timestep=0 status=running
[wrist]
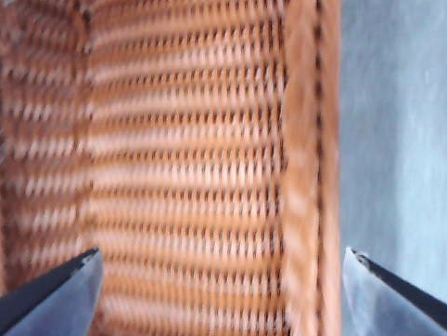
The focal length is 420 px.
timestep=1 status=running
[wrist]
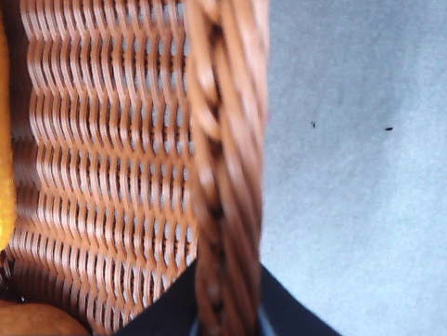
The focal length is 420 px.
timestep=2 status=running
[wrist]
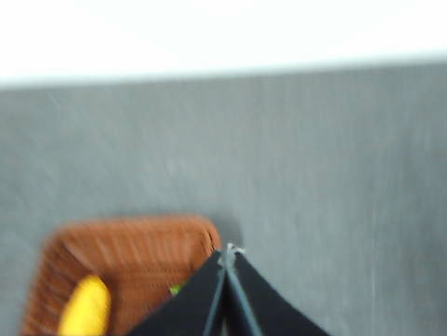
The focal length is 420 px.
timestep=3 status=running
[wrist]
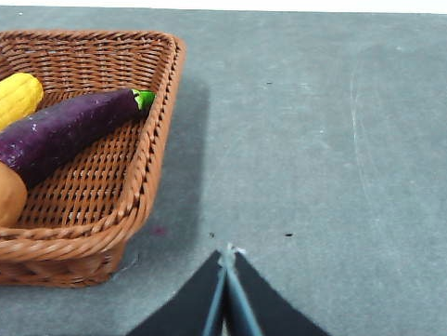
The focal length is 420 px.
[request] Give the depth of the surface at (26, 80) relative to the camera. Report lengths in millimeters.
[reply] 358mm
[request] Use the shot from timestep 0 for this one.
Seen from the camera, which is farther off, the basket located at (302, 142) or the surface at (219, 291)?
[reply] the surface at (219, 291)
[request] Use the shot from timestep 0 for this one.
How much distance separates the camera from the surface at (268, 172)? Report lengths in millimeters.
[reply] 225mm
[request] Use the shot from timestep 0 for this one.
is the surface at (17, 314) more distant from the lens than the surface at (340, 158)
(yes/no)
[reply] no
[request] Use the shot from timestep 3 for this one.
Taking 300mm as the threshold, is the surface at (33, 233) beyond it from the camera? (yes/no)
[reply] no
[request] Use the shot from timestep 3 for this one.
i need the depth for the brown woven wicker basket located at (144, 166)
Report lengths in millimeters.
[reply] 240mm
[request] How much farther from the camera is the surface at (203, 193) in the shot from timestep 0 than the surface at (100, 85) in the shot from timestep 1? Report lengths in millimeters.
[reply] 55mm
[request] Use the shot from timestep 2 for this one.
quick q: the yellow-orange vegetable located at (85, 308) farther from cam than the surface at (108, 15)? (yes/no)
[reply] no
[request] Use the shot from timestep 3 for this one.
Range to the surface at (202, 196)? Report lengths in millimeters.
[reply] 311mm
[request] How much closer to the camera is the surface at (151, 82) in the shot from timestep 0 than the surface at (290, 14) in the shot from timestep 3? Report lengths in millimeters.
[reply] 435mm
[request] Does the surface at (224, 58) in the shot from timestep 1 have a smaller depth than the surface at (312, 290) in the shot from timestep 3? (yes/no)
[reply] yes
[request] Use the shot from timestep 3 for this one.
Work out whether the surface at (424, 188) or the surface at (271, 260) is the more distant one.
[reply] the surface at (424, 188)
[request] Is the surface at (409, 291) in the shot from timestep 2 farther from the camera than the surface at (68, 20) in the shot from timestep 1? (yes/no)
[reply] yes
